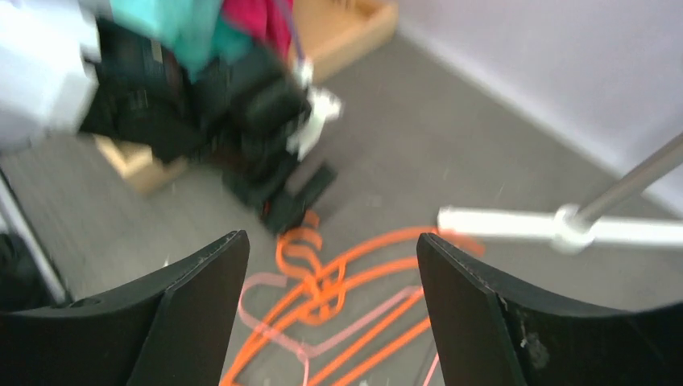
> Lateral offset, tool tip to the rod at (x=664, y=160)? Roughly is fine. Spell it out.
Thirty-three centimetres right
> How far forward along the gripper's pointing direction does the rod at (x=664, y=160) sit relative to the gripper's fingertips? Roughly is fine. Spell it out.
Sixteen centimetres
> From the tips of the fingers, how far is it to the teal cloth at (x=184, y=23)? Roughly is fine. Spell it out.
Twenty-six centimetres
